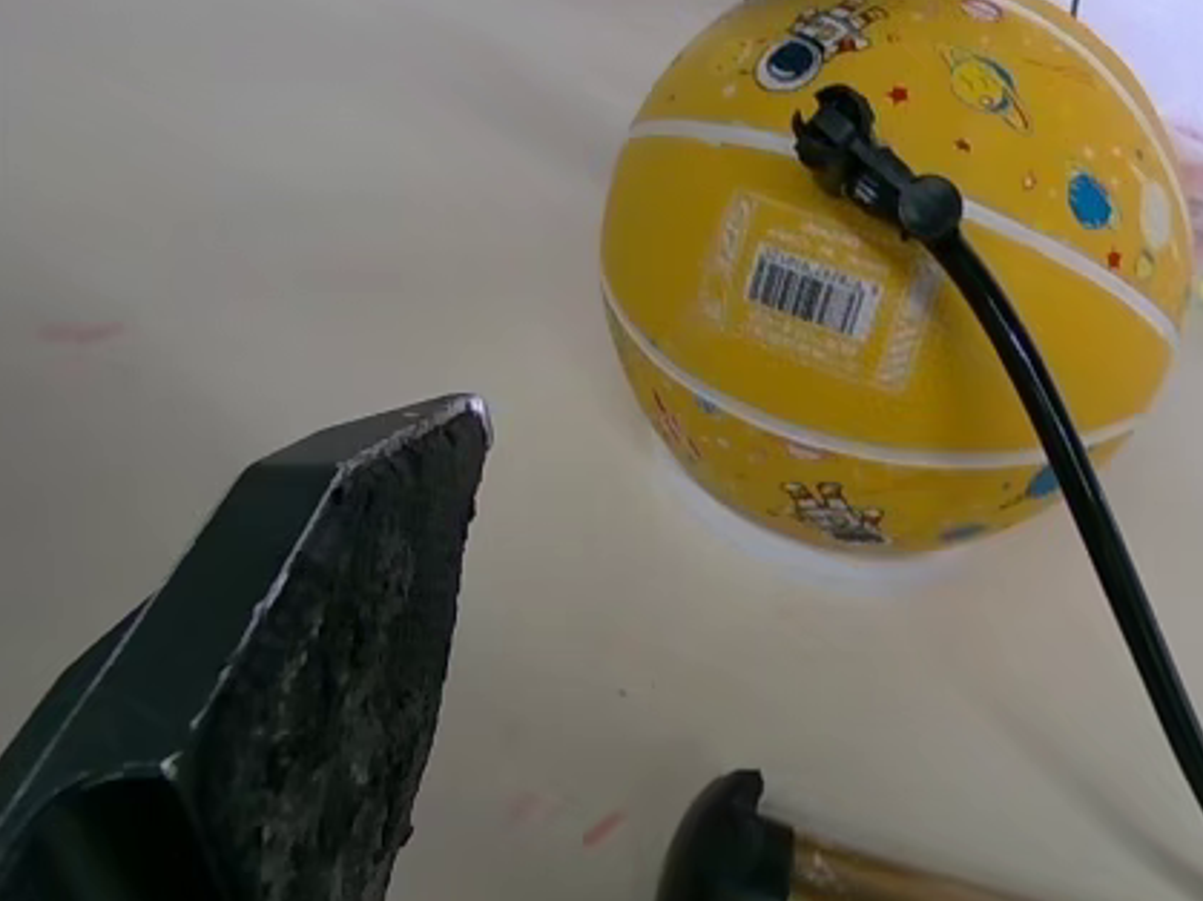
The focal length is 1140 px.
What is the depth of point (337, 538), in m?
0.072
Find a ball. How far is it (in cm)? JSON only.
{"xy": [808, 365], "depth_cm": 27.7}
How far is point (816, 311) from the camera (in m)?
0.271
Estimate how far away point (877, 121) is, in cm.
27.0
